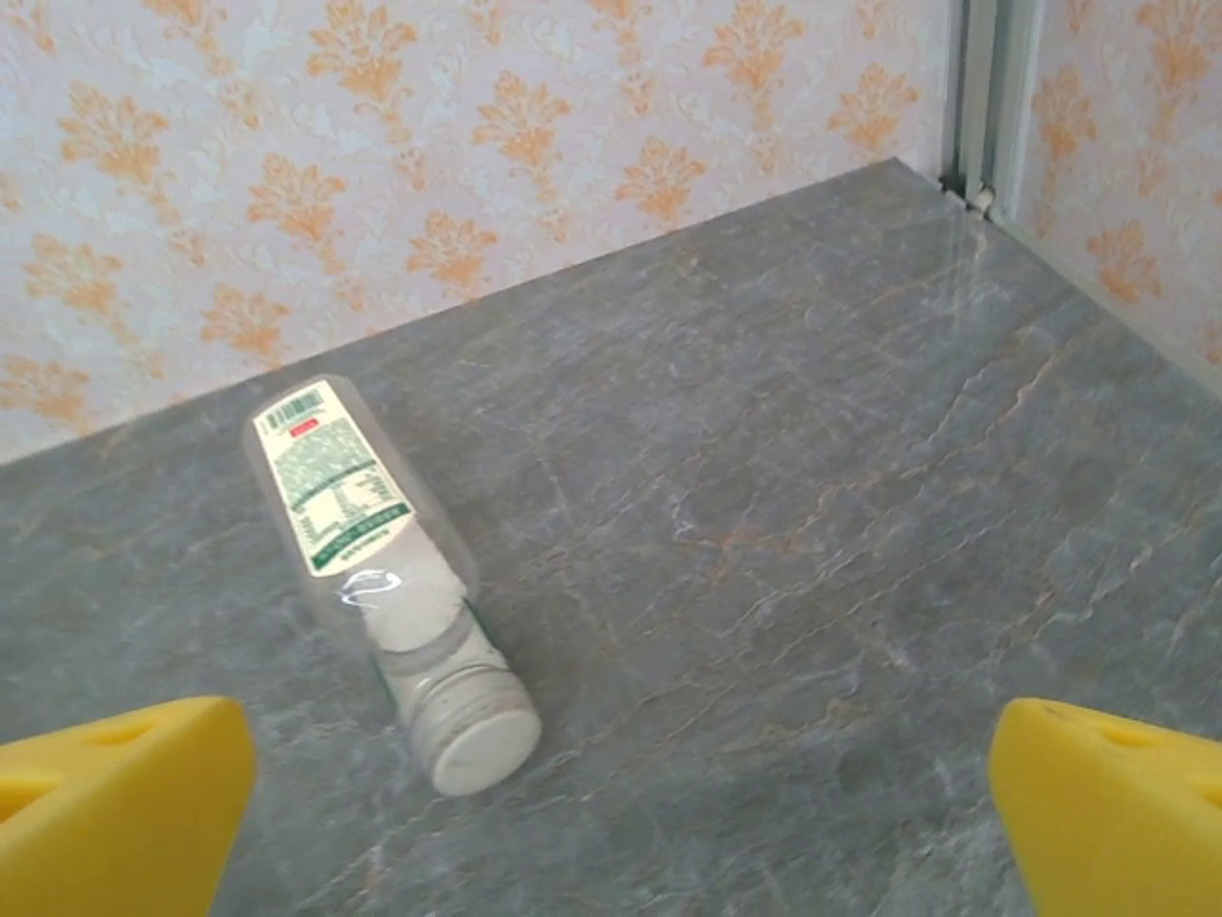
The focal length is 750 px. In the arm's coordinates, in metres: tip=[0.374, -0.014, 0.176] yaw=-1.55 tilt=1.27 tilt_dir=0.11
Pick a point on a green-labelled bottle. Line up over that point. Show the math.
Green-labelled bottle: at (373, 554)
Where the gripper would land: below the picture
Gap right in the picture ≈ -0.119 m
Gap up in the picture ≈ 0.126 m
Picture right, in the arm's axes = (cos(yaw), sin(yaw)) = (cos(-1.55), sin(-1.55)) = (0.021, -1.000)
Picture up, in the arm's axes = (-sin(yaw), cos(yaw)) = (1.000, 0.021)
Move = gap right × picture right + gap up × picture up = -0.119 × (0.021, -1.000) + 0.126 × (1.000, 0.021) = (0.124, 0.122) m
New position = tip + move = (0.374, -0.014) + (0.124, 0.122) = (0.498, 0.108) m
Distance to move = √(0.124² + 0.122²) = 0.174 m
Lined up before moving (within 0.02 m)? 0.174 ≥ 0.02, so no
